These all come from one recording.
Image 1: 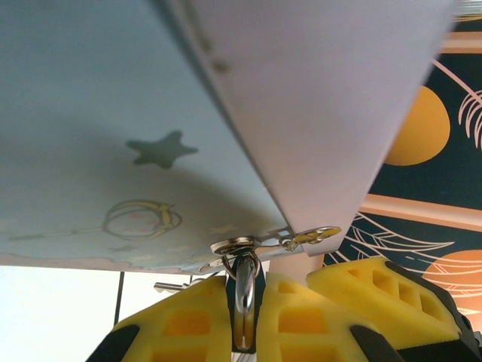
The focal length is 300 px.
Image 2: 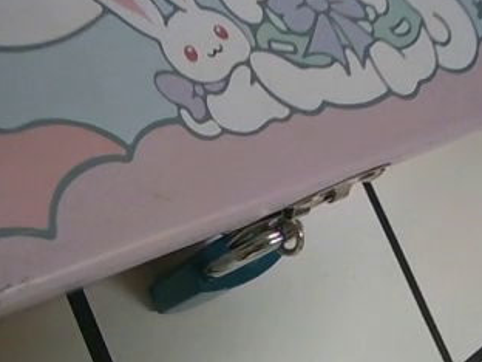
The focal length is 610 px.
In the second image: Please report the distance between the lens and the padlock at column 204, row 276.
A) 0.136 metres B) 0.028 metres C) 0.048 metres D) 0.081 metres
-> A
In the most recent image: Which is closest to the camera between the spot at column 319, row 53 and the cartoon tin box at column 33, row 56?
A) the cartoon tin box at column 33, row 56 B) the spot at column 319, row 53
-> A
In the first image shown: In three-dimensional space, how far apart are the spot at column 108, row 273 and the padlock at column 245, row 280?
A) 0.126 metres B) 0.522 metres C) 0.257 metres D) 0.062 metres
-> A
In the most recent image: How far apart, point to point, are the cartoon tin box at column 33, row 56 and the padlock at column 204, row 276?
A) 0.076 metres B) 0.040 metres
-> A
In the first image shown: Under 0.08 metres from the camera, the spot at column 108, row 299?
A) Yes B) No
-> B
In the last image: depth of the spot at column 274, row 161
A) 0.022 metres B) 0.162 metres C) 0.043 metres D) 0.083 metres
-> D
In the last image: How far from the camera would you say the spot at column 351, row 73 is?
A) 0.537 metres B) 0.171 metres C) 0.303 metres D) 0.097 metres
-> D
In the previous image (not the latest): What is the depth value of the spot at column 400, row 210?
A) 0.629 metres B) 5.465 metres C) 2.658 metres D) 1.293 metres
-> A
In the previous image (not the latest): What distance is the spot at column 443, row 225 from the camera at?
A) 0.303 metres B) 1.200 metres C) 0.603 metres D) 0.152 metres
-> C
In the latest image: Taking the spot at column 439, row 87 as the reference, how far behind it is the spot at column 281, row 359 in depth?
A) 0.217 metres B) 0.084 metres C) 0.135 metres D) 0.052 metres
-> D
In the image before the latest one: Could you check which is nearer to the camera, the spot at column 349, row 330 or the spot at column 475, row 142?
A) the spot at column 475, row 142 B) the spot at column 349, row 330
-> B
